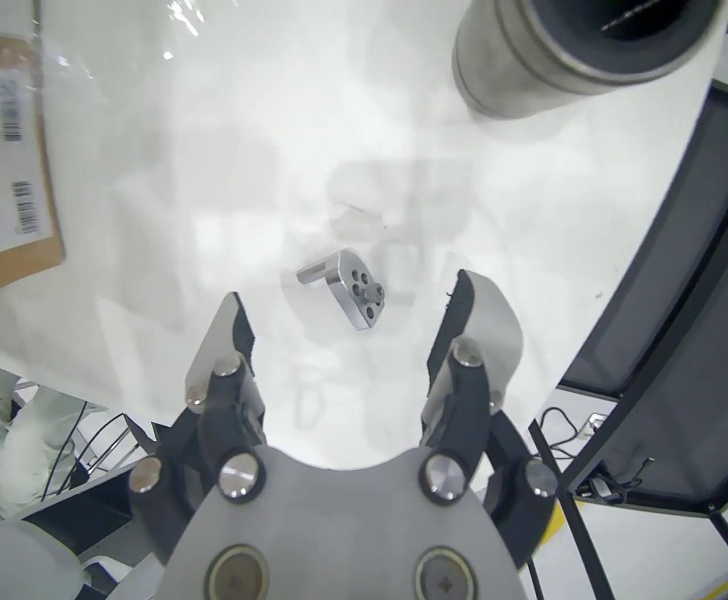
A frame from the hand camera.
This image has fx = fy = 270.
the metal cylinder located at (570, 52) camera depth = 5.2 centimeters
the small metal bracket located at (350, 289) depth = 13.5 centimeters
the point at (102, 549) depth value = 41.7 centimeters
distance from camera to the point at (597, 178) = 11.6 centimeters
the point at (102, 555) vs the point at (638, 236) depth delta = 28.2 centimeters
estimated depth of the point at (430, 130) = 12.1 centimeters
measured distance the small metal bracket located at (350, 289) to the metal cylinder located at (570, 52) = 10.9 centimeters
